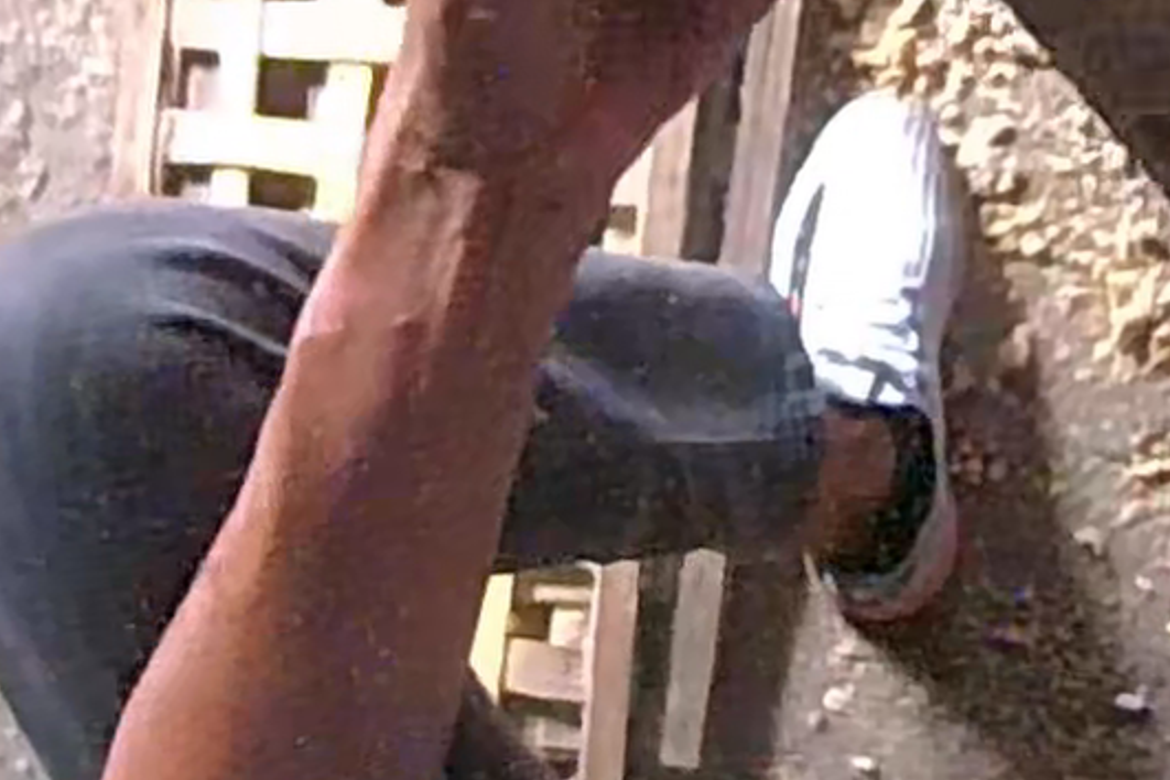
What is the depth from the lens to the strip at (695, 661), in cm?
89.3
